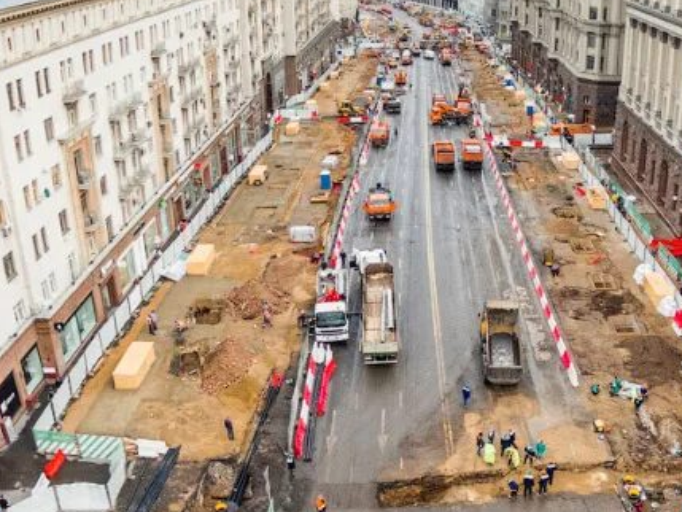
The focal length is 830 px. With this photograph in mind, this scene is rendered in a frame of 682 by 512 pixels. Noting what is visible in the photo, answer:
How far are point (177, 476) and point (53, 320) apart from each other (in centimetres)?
1268

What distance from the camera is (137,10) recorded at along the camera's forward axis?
6003 cm

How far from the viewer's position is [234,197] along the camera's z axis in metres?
79.5

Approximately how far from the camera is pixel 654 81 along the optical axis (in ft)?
242

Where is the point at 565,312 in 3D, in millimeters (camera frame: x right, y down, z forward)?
(14684, 3694, 52767)

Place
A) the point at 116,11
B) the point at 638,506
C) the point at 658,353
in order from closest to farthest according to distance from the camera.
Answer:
the point at 638,506
the point at 658,353
the point at 116,11

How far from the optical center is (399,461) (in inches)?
1515

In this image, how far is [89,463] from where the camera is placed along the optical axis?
4075 cm

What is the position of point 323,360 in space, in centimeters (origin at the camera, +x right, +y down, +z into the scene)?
(-84, 585, 4678)

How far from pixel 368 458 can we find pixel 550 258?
27429mm

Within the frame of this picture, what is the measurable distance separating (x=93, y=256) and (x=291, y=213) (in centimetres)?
2497

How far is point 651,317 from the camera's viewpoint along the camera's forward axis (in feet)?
168

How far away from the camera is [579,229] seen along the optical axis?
67991 mm

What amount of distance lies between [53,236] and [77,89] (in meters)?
8.59

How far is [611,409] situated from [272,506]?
17843 millimetres

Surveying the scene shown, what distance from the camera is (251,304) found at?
5455cm

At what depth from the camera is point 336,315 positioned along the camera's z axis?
161ft

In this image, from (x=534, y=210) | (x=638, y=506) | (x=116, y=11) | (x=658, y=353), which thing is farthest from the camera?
(x=534, y=210)

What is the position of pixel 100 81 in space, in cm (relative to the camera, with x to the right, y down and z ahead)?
(-1464, -1076, 5434)

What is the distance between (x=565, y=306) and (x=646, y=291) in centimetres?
599

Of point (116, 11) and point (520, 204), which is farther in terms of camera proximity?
point (520, 204)

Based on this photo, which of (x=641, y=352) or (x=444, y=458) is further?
(x=641, y=352)

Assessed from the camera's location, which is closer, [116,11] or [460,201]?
[116,11]
